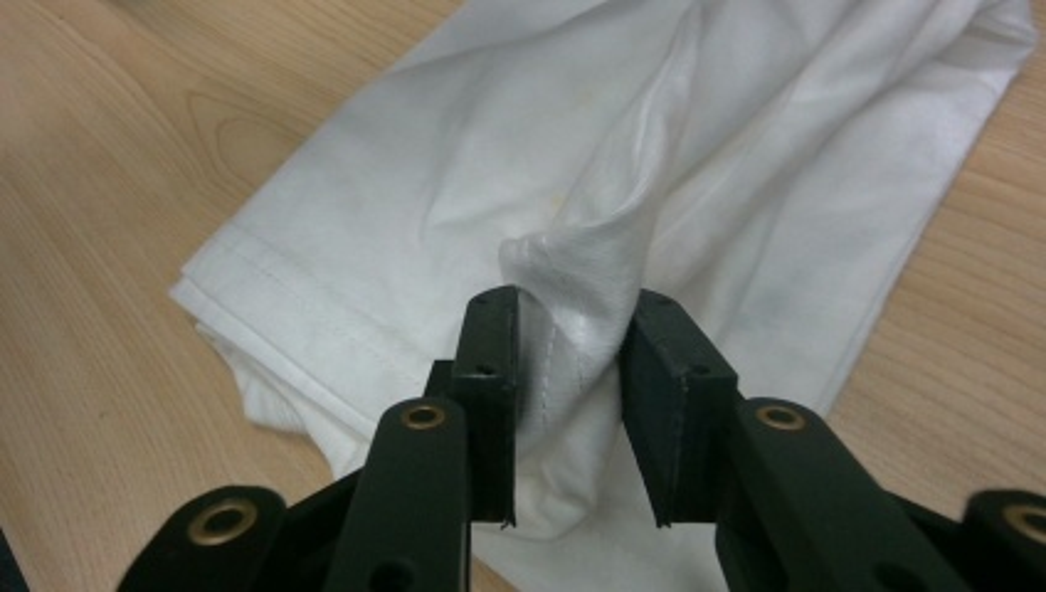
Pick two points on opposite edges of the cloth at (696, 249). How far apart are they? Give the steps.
Real span ~ 17.6 cm
Edge pixels: (396, 70), (859, 347)
Span in the image = sqrt((859 - 396)**2 + (347 - 70)**2) = 540 px
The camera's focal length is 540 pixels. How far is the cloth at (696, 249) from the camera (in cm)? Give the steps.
Distance = focal length * real span / span in the image = 540 * 17.6 / 540 = 17.6 cm
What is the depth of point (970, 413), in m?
0.124
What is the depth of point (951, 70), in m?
0.162
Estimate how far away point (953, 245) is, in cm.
14.3
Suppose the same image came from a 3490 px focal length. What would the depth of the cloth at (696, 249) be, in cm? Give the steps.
Distance = focal length * real span / span in the image = 3490 * 17.6 / 540 = 113.7 cm
